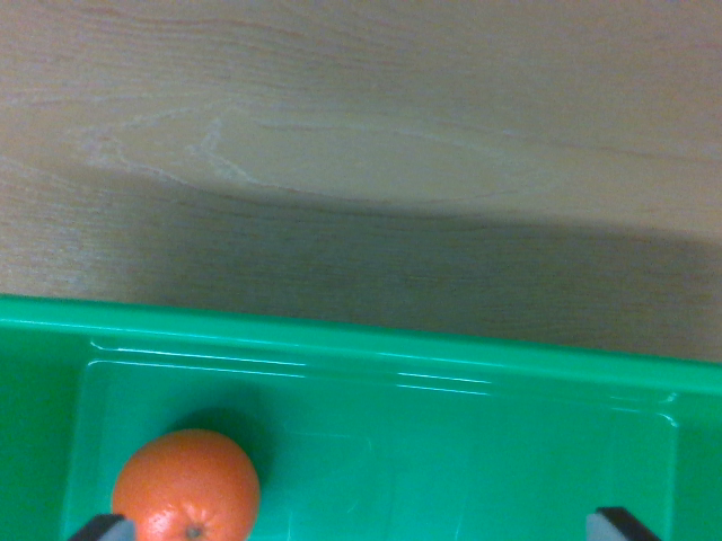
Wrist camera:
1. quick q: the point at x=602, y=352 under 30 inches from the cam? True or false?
True.
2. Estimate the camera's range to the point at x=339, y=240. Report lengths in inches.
16.0 inches.
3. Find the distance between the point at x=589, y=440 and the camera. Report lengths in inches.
15.9 inches.
